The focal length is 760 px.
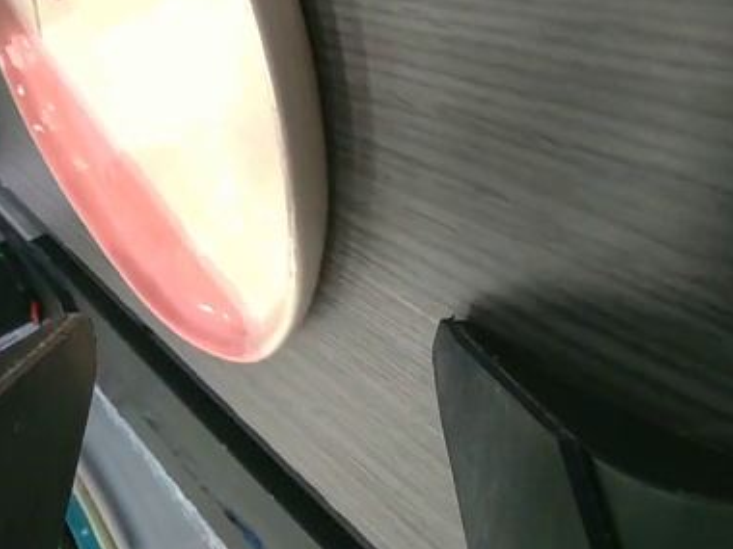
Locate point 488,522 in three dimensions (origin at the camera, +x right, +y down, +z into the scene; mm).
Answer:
(18, 37, 119)

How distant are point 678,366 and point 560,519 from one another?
0.04m

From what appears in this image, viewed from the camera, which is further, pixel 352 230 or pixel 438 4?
pixel 352 230

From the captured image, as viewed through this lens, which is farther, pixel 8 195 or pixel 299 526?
pixel 8 195

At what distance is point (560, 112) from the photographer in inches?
4.27

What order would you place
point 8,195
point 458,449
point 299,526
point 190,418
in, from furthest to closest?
1. point 8,195
2. point 190,418
3. point 299,526
4. point 458,449

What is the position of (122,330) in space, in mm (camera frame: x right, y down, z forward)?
(-137, 32, 415)

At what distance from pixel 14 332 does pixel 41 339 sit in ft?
1.53

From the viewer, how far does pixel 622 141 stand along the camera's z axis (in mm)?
103

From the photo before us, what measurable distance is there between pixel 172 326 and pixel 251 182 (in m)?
0.10

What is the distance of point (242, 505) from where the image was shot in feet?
1.18

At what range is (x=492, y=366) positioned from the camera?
118mm

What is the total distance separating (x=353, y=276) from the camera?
176mm

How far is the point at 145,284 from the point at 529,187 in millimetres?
187

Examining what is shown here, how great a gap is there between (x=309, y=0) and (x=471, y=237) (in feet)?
0.18

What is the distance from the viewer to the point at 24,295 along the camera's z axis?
1.729 ft

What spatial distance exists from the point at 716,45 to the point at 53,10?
8.23 inches

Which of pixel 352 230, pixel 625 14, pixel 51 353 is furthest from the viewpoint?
pixel 352 230

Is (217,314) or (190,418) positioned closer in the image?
(217,314)

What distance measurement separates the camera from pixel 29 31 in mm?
260

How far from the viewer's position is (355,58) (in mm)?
137

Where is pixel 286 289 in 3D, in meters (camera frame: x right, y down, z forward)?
(-0.019, 0.004, 0.178)

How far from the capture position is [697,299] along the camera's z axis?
0.11 m
